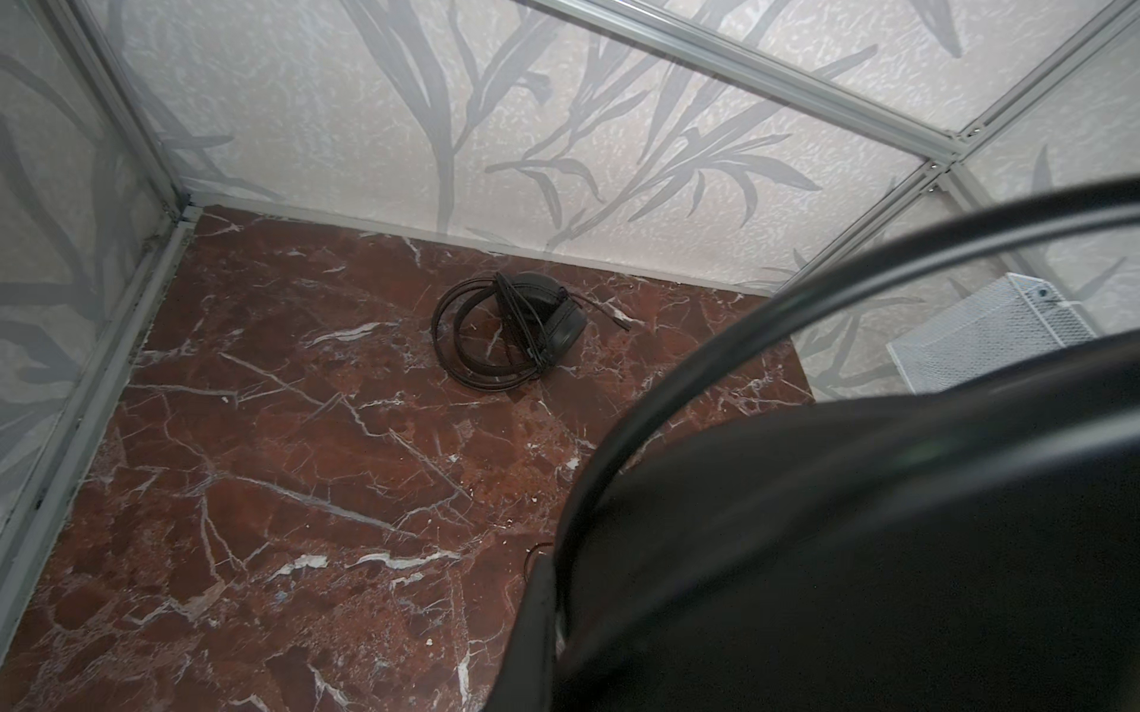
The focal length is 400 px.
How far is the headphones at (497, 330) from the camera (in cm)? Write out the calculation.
Actual span ≈ 20.4 cm
Edges: (453, 378), (548, 277)
Span in pixels = √((548 − 453)² + (378 − 277)²) = 139 px
Distance = focal length × actual span ÷ span in pixels = 400 × 20.4 ÷ 139 = 58.7 cm
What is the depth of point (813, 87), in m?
0.565
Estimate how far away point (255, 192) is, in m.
0.632
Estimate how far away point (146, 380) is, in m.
0.473
